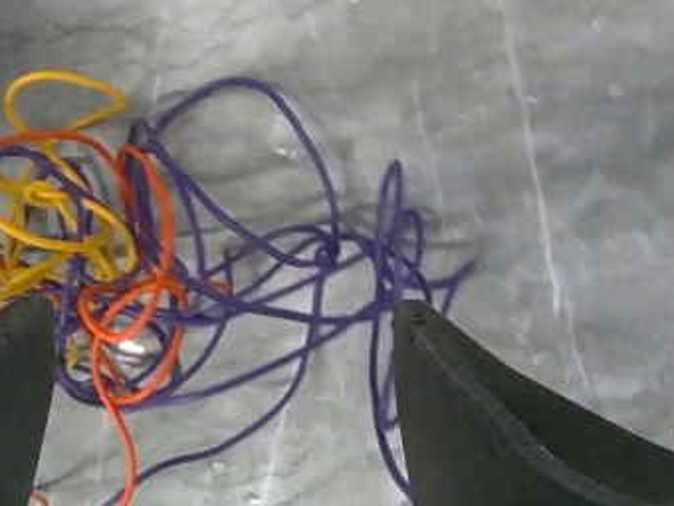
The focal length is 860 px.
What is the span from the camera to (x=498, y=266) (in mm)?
212

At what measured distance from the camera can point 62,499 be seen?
26.7 centimetres

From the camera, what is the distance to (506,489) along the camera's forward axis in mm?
81

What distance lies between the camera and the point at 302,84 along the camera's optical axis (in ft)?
0.68

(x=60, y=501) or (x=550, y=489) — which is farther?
(x=60, y=501)

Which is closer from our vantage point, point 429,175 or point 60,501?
point 429,175

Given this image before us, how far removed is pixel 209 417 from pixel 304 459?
2.9 cm

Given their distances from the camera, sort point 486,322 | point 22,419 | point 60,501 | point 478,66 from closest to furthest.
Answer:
1. point 22,419
2. point 478,66
3. point 486,322
4. point 60,501

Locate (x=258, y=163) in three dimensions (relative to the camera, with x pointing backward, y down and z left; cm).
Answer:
(-21.6, -2.3, 2.0)

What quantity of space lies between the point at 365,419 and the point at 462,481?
139 millimetres

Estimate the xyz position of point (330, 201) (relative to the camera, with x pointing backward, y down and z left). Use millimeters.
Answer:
(-215, -13, 2)

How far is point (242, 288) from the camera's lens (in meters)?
0.23

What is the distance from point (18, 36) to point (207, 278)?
0.08m

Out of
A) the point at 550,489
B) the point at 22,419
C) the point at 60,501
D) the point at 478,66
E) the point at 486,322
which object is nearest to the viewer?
the point at 550,489

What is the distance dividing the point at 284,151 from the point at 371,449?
84 millimetres

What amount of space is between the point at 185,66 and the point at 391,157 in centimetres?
5.6

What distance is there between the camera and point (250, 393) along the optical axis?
239 millimetres

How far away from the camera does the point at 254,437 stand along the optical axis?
24.4 cm

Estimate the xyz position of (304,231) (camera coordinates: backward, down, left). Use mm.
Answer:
(-219, -6, 9)

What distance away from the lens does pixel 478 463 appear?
9.0 cm

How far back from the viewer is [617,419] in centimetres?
21.9

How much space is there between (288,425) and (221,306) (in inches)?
1.51

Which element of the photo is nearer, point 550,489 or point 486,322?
point 550,489
